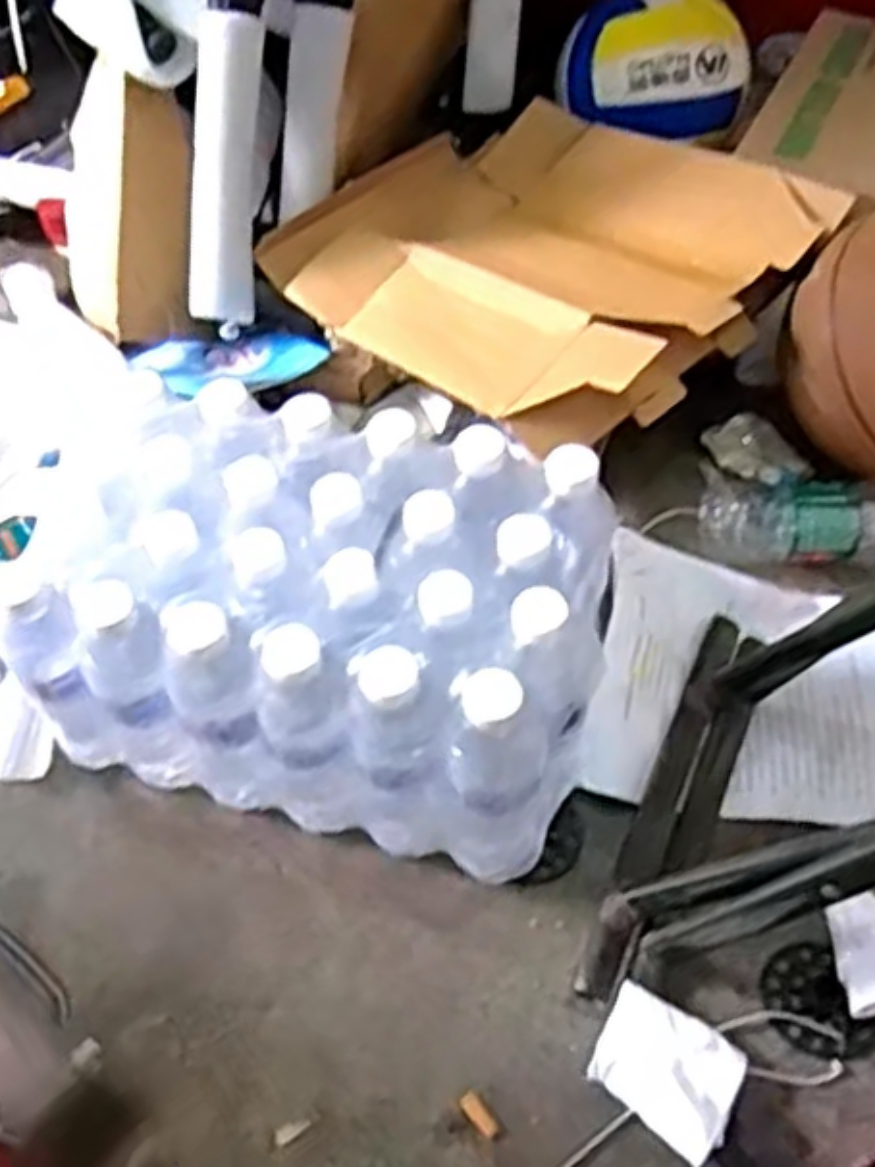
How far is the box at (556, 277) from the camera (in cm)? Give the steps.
Opposite edges: (261, 265), (853, 198)
Actual span ≈ 53.3 cm
Span in the image = √((853 − 261)² + (265 − 198)²) = 596 px
Focal length ≈ 1140 px
Distance = focal length × actual span ÷ span in the image = 1140 × 53.3 ÷ 596 = 101.9 cm
